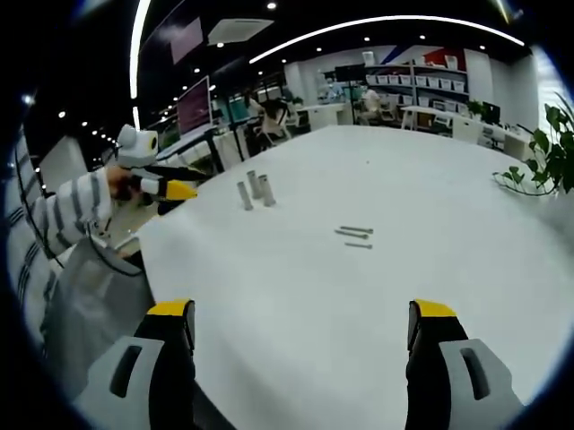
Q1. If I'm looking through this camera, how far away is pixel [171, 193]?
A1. Roughly 225 millimeters

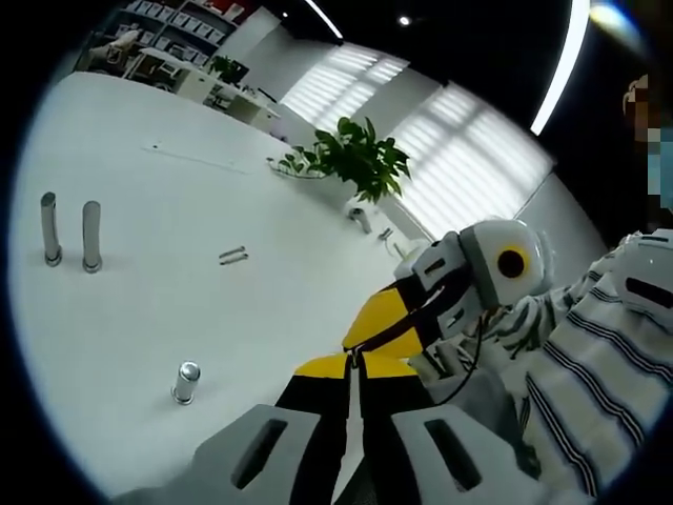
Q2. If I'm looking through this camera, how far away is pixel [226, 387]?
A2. Roughly 148 millimeters

